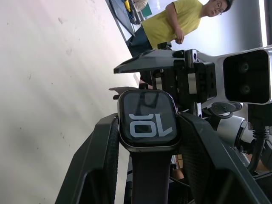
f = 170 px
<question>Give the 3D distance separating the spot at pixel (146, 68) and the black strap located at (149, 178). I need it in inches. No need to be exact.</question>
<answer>3</answer>
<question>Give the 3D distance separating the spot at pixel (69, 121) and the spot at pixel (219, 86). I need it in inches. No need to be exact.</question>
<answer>7</answer>
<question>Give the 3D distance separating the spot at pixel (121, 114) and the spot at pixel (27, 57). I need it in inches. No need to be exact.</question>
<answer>6</answer>
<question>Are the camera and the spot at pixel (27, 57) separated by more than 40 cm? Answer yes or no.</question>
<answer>no</answer>
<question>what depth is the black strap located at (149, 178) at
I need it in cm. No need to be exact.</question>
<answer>9</answer>
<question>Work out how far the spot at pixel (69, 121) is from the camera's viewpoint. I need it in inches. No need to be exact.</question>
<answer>8</answer>
